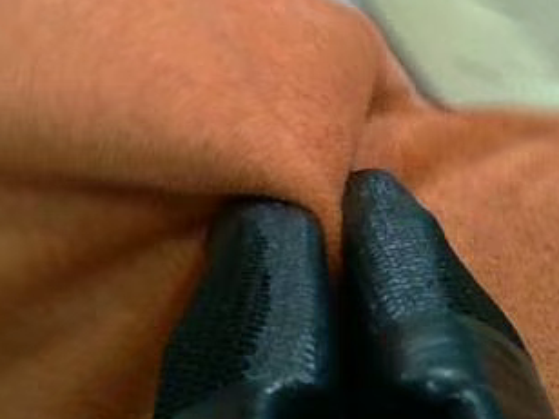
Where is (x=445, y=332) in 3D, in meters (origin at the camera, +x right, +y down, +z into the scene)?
(0.014, 0.011, 0.065)

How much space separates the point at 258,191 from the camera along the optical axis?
3.20 inches

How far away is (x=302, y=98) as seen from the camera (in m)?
0.09

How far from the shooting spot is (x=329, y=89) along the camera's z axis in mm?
98

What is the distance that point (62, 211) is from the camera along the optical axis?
0.09 meters

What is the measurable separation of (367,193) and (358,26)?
0.136 feet

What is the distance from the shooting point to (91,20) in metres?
0.09

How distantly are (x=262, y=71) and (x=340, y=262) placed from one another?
0.03 m

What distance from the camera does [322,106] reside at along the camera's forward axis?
0.09 metres

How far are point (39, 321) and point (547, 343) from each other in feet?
0.21

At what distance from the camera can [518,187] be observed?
0.334 ft

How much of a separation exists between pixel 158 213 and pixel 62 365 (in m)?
0.03

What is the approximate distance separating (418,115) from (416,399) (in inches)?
2.33

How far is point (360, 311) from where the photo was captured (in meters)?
0.07

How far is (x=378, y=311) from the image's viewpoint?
2.70 inches

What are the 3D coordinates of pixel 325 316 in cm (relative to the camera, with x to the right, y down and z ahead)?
(0.4, 1.0, 6.9)

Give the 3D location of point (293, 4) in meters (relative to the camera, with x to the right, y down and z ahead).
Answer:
(0.002, -0.031, 0.109)
